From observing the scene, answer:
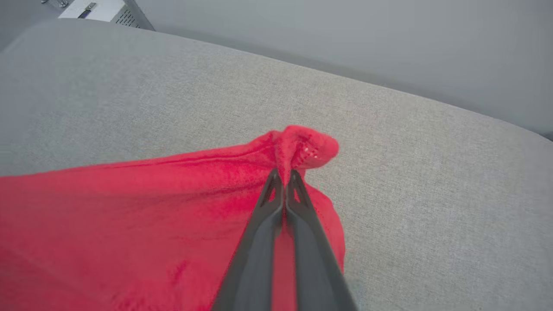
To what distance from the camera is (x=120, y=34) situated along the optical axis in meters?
0.369

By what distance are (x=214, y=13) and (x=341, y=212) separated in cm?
57.0

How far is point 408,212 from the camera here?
0.237m

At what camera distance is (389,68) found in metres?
0.447

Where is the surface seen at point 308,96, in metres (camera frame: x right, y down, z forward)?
(0.046, -0.084, 0.301)

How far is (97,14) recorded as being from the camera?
701 millimetres

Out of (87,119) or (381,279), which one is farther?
(87,119)

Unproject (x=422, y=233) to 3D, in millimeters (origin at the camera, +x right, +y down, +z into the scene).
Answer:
(161, 86, 229)

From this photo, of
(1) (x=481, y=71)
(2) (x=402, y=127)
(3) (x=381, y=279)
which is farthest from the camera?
(1) (x=481, y=71)

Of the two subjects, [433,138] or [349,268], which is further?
[433,138]

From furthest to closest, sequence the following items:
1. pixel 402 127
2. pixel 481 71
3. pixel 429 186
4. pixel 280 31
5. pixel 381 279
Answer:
1. pixel 280 31
2. pixel 481 71
3. pixel 402 127
4. pixel 429 186
5. pixel 381 279

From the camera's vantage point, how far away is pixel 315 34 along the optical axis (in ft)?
1.493

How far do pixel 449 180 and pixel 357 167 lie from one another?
11.0 centimetres

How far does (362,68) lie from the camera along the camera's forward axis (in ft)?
1.567

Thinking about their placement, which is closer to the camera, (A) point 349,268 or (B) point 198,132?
(A) point 349,268

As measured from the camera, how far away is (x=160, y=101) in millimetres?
302

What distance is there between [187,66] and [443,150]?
381 millimetres

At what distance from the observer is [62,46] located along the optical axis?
36.6 centimetres

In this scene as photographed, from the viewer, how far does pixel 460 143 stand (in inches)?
10.57

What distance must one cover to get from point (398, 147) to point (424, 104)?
8.8 cm

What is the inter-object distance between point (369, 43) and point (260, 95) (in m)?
0.276

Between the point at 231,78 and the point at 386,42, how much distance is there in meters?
0.308

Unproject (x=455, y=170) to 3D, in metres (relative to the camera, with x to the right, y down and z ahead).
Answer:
(0.219, 0.018, 0.254)
